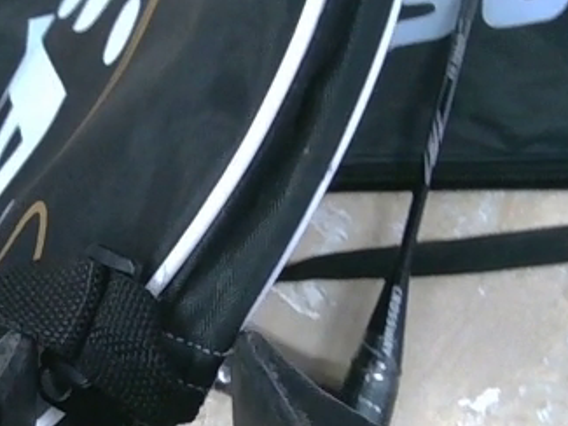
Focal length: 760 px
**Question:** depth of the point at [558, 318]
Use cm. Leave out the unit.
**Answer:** 41.0

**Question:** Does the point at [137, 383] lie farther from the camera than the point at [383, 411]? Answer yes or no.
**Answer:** No.

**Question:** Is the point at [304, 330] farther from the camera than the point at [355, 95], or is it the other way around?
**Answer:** point at [304, 330]

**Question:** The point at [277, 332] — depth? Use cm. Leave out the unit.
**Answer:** 40.6

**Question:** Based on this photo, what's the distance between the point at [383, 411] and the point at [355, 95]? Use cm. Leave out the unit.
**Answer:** 24.8

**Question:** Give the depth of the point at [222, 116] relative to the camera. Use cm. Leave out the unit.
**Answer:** 15.5

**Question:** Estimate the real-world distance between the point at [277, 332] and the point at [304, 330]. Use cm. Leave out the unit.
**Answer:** 1.5

